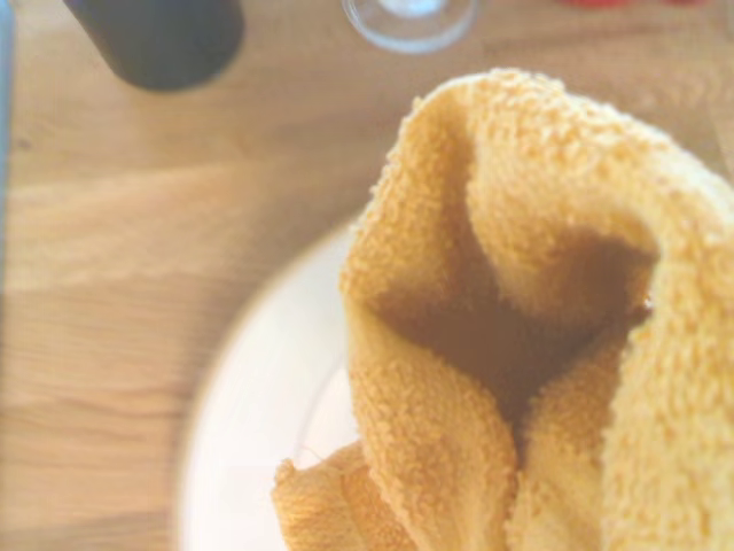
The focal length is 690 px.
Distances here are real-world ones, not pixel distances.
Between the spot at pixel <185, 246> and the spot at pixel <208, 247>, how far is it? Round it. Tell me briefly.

Roughly 0.01 m.

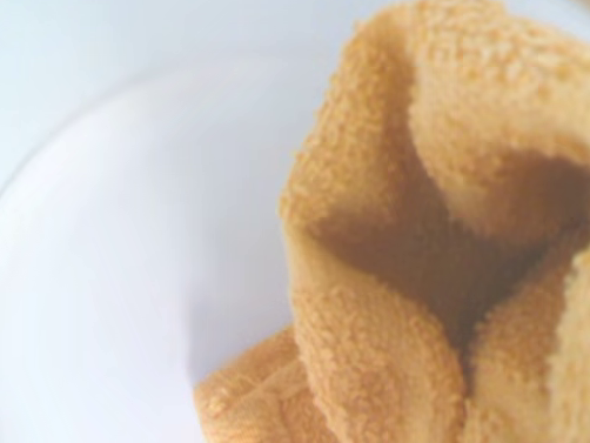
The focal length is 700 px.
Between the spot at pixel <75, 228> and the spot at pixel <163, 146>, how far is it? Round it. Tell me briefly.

Roughly 0.03 m.

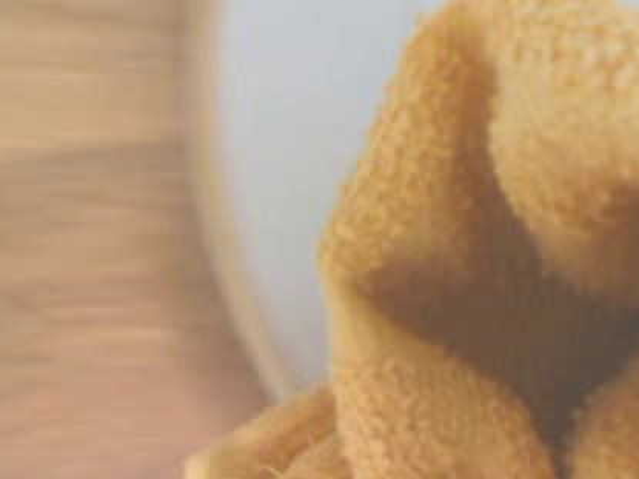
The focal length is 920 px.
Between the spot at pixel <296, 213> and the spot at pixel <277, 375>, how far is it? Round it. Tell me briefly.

Roughly 0.04 m.

